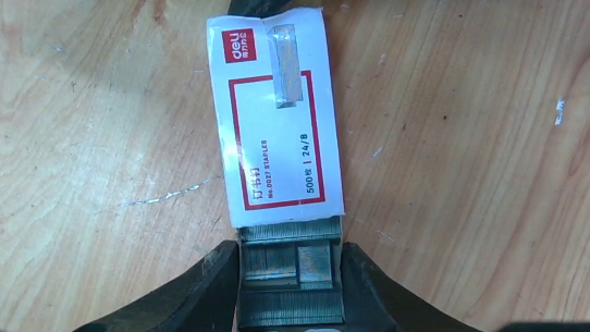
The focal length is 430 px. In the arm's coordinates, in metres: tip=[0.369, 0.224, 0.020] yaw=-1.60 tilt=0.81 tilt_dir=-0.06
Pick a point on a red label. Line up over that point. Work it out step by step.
Red label: at (240, 44)
Spot straight below the gripper: (289, 254)
Error right in the picture ~ -0.016 m
Error up in the picture ~ 0.070 m
Picture right, in the arm's axes = (cos(yaw), sin(yaw)) = (cos(-1.60), sin(-1.60)) = (-0.029, -1.000)
Picture up, in the arm's axes = (-sin(yaw), cos(yaw)) = (1.000, -0.029)
Move = error right * picture right + error up * picture up = -0.016 * (-0.029, -1.000) + 0.070 * (1.000, -0.029) = (0.070, 0.014) m
New position = tip + move = (0.369, 0.224) + (0.070, 0.014) = (0.439, 0.238) m
Length of the move = sqrt(0.070**2 + 0.014**2) = 0.071 m
Lined up before moving (within 0.02 m)? 0.071 >= 0.02, so no
